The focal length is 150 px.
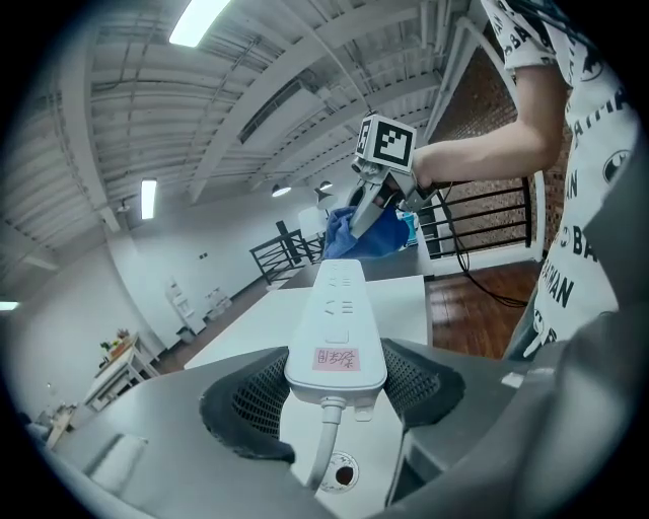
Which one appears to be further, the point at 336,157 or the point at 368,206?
the point at 336,157

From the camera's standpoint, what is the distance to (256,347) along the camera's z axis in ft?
1.436

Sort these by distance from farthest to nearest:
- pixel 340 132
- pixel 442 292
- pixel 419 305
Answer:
pixel 340 132, pixel 442 292, pixel 419 305

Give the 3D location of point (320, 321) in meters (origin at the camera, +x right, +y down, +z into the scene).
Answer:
(-0.006, 0.049, 0.118)

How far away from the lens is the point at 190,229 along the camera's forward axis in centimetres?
284.5

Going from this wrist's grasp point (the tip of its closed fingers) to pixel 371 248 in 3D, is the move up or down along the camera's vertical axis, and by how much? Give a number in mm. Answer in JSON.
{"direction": "up", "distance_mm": 76}

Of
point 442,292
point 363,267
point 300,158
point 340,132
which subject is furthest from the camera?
point 300,158

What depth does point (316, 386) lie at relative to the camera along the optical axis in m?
0.073

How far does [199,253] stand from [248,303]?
170.8cm

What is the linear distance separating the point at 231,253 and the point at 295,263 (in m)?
1.780

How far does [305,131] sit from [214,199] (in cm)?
286.7

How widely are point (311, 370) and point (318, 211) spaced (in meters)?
0.936

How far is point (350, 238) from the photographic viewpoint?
0.246 m

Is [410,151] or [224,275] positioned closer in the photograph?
[410,151]

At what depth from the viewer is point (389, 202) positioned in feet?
0.750

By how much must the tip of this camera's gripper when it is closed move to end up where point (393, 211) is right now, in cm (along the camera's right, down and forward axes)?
(10.5, -13.9, 13.3)

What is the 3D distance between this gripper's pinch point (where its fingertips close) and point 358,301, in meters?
0.037

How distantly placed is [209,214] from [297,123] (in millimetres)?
2985

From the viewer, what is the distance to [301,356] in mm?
93

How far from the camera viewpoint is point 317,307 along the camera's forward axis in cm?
13.1

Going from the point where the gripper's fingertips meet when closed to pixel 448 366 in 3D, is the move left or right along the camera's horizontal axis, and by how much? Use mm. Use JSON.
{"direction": "right", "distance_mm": 50}

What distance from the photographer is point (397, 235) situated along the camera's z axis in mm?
256

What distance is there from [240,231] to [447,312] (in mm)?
4613

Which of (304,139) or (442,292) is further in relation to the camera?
(304,139)

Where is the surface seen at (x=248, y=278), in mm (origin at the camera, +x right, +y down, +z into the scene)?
(-2189, 468, 3958)

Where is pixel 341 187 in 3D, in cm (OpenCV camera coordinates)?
(45.8, -256.2, 493.6)

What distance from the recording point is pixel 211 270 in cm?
318.5
